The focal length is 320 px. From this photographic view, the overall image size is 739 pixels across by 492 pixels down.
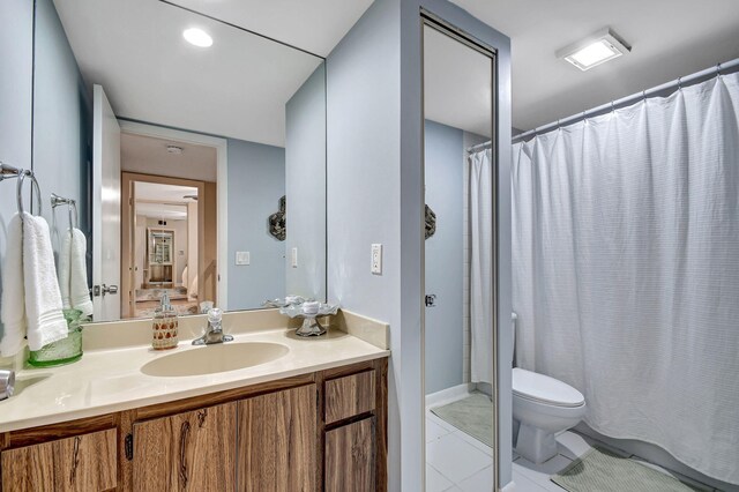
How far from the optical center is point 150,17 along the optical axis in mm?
1315

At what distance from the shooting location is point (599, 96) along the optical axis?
7.19 feet

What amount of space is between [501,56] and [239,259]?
1639 millimetres

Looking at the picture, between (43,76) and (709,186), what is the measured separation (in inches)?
116

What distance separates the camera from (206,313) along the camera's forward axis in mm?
1431

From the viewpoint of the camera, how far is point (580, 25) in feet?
5.02

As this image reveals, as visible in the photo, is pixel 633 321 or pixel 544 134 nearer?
pixel 633 321

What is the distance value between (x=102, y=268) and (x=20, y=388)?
52 cm

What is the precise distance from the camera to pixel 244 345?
1365mm

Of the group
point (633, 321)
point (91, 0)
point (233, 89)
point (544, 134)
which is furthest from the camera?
point (544, 134)

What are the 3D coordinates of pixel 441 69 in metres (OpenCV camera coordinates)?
(0.32, -0.78, 1.43)

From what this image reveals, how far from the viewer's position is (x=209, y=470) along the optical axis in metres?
0.92

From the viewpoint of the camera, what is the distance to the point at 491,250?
1593mm

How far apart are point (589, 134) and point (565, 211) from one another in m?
0.52

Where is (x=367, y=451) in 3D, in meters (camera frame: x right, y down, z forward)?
(-0.01, 0.78, 1.22)

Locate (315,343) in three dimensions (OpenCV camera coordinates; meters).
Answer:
(-0.23, 0.42, 1.37)

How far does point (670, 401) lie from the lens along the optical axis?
1762 mm

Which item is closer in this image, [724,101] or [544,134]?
[724,101]

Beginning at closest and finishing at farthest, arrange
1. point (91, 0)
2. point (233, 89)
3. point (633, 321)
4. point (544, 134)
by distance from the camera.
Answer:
point (91, 0) < point (233, 89) < point (633, 321) < point (544, 134)

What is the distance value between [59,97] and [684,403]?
10.4 feet

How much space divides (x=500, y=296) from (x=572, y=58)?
4.46 feet

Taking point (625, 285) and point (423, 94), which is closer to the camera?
point (423, 94)

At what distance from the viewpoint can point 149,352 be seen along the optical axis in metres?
1.22
